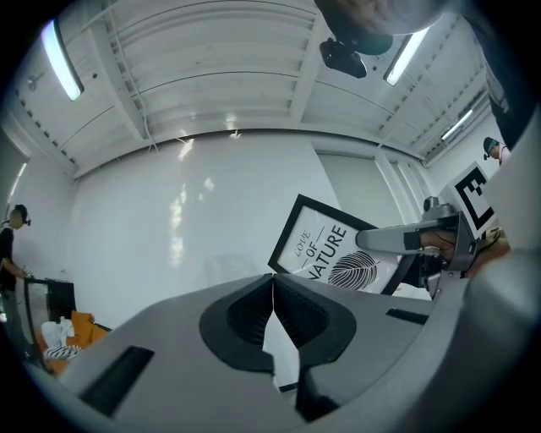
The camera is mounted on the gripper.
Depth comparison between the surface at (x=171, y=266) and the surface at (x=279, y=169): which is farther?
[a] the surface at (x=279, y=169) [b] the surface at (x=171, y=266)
a
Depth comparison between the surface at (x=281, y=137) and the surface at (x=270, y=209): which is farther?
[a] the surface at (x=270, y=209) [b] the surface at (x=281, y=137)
b
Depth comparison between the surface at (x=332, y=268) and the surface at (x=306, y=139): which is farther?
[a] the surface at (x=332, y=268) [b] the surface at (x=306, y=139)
b
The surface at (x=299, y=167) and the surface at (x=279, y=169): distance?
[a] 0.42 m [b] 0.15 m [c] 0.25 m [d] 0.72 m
c
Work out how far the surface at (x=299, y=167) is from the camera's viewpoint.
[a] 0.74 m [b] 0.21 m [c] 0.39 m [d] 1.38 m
d
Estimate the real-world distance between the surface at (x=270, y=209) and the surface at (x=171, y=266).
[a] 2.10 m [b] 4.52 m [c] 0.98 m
c
